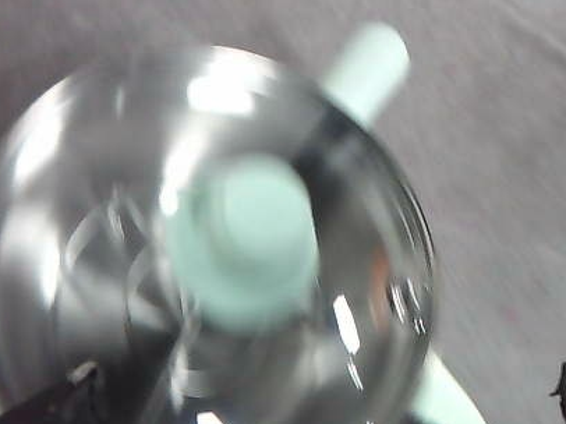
Prompt: Camera-to-point at (325, 99) range, in m?
Response: 0.25

Prompt: Less than 0.5 metres between the lens and the point at (299, 91)?
Response: yep

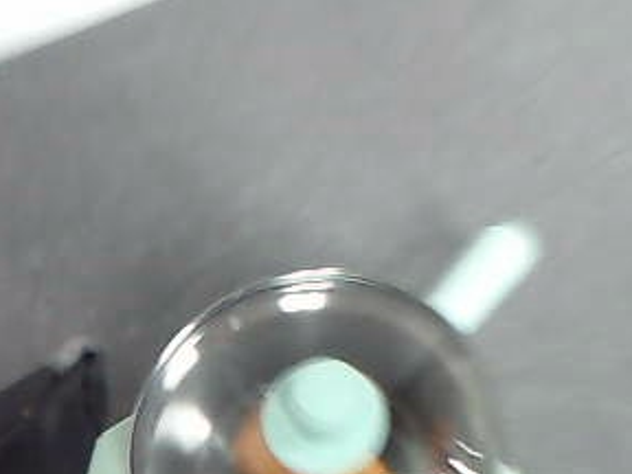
Prompt: Camera-to-point at (18, 266) range, in m?
Response: 0.64

Prompt: Less than 0.98 metres between the lens and the point at (154, 58)?
Response: yep

